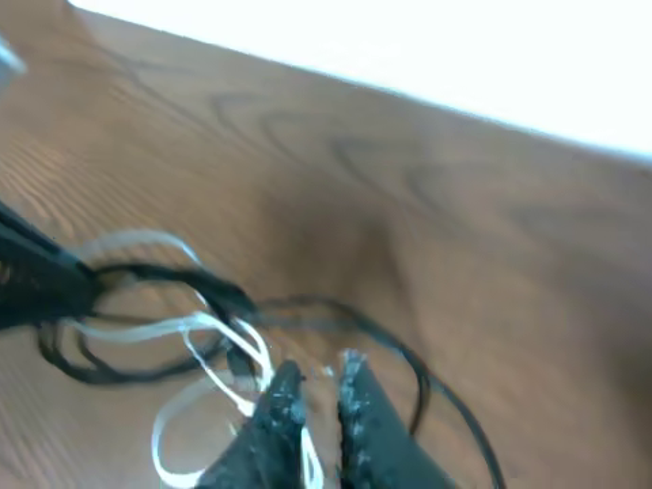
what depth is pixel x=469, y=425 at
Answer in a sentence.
The z-distance from the camera to pixel x=469, y=425 is 324 mm.
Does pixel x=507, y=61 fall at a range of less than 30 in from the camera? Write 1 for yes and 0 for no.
1
